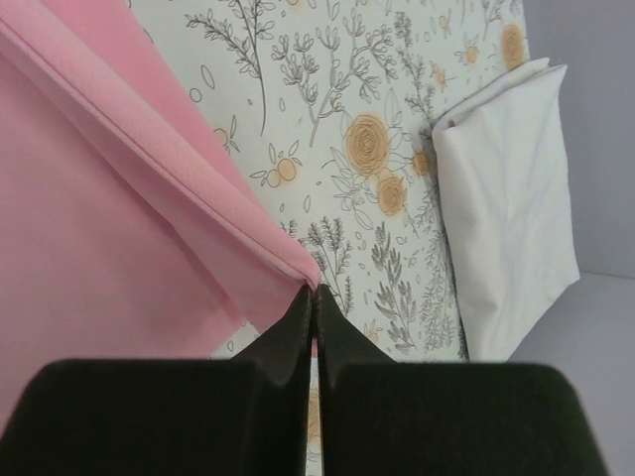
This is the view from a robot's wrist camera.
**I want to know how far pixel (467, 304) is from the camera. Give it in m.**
0.329 m

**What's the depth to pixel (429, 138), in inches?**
11.5 in

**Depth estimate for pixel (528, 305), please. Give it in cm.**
38.0 cm

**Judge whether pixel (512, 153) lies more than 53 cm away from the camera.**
nope

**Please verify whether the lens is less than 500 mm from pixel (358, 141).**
yep

